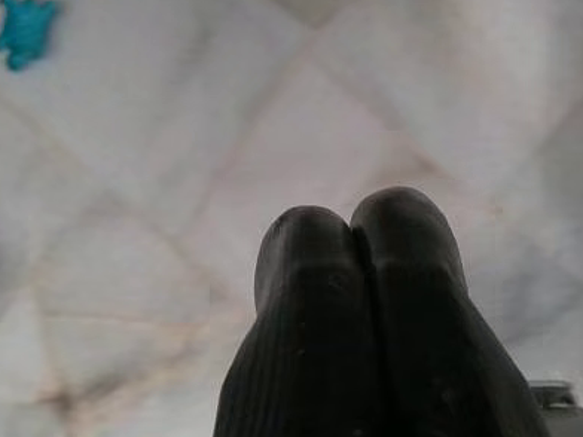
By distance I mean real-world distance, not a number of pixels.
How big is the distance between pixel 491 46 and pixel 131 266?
0.471 metres

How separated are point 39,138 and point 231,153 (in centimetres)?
22.7

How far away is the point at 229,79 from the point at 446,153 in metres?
0.259

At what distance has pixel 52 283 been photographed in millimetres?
692

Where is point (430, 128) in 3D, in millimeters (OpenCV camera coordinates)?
(154, -100, 664)

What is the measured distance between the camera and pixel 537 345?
64.0cm

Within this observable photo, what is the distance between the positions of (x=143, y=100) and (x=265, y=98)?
14.2 centimetres

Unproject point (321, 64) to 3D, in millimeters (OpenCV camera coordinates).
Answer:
(34, -174, 681)

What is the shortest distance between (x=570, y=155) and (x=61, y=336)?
23.45 inches

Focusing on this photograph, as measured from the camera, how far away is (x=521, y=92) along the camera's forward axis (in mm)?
656

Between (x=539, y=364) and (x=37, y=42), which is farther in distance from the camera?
(x=37, y=42)

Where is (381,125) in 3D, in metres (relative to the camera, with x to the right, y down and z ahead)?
(0.100, -0.104, 0.670)

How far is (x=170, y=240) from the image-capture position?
68.2 cm

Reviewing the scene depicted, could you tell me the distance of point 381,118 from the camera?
2.199ft

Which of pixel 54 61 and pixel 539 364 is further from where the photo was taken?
pixel 54 61

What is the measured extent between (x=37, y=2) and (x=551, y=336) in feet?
2.334

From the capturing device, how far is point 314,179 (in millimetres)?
674

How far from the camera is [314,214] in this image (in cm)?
9.9

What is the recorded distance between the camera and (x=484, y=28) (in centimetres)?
66.4

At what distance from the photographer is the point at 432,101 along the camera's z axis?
2.183 ft
